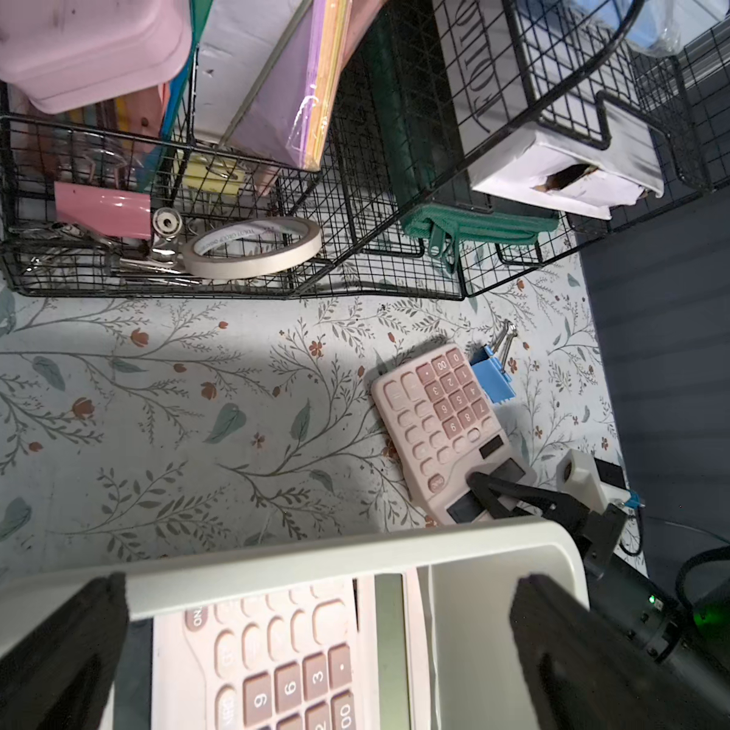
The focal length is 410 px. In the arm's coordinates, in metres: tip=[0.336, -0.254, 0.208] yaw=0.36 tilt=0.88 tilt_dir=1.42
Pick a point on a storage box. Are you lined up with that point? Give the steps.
Storage box: at (300, 556)
Spot straight below the gripper: (239, 564)
Offset right in the picture ≈ 0.022 m
Offset up in the picture ≈ 0.000 m
Picture right, in the arm's axes = (cos(yaw), sin(yaw)) = (cos(0.36), sin(0.36)) = (0.936, 0.352)
Picture up, in the arm's axes = (-sin(yaw), cos(yaw)) = (-0.352, 0.936)
Move = offset right × picture right + offset up × picture up = 0.022 × (0.936, 0.352) + 0.000 × (-0.352, 0.936) = (0.021, 0.008) m
Goal = tip + move = (0.336, -0.254) + (0.021, 0.008) = (0.357, -0.246) m
Length of the move = √(0.021² + 0.008²) = 0.022 m
Lined up (within 0.02 m)? 0.022 ≥ 0.02, so no
